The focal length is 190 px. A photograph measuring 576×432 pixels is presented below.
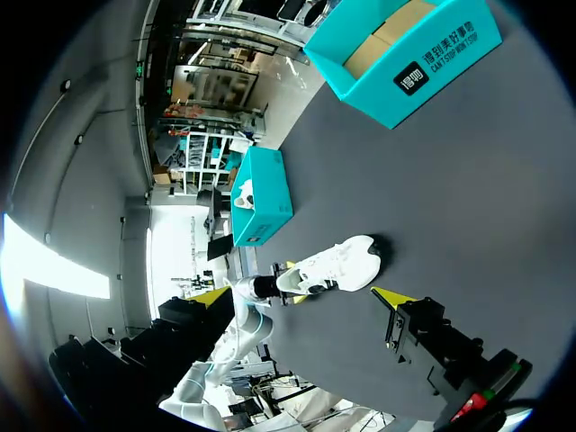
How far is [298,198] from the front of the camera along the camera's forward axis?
627 mm

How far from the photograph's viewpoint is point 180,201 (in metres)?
4.351

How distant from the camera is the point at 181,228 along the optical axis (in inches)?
164.33

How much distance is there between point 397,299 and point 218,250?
67.35 inches

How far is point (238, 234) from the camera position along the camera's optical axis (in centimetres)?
89.3

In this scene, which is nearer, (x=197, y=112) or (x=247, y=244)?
(x=247, y=244)

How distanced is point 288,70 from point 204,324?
3602 millimetres

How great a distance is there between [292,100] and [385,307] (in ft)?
9.517

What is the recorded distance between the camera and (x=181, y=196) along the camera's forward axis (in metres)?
4.397

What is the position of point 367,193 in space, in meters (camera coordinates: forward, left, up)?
(0.384, -0.139, 0.061)

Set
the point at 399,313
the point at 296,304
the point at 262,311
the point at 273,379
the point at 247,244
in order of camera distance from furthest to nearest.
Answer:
1. the point at 273,379
2. the point at 262,311
3. the point at 247,244
4. the point at 296,304
5. the point at 399,313

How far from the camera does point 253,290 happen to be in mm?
524

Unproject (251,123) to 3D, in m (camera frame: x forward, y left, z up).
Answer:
(3.090, 0.941, 1.814)

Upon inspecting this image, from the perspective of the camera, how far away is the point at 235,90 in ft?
13.957

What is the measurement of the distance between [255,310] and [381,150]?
641 millimetres

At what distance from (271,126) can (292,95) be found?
73.8 cm

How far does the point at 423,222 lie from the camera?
0.276m

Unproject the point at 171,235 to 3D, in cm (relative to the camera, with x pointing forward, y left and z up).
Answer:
(399.2, 334.1, -35.3)

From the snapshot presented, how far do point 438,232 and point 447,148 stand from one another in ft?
0.467

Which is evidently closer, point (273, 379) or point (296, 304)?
point (296, 304)

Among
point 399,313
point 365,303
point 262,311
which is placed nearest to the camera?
point 399,313

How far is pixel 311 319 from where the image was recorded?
556 mm

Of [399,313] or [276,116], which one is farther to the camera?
[276,116]
